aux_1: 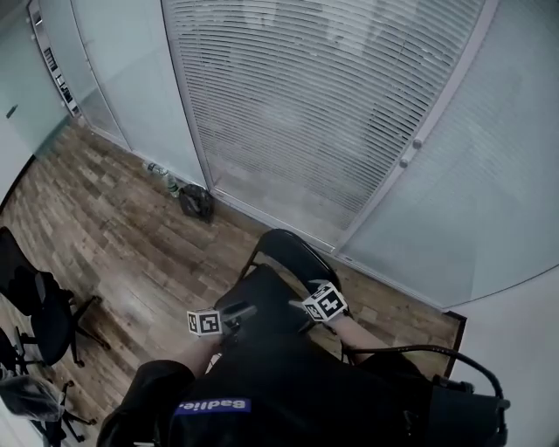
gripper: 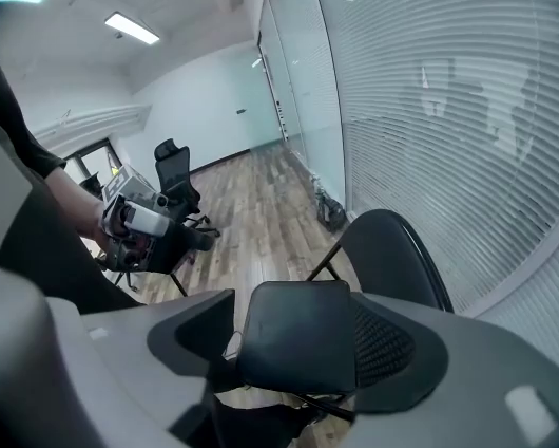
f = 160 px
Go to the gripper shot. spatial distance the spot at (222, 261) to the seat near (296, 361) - 4.2 feet
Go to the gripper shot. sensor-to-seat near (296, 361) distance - 1.3 feet
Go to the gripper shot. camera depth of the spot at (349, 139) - 3.0 feet
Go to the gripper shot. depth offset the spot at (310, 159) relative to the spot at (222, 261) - 2.0 feet
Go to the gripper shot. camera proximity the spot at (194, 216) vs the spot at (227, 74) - The spot at (194, 216)
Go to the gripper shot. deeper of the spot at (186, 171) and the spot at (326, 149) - The spot at (186, 171)
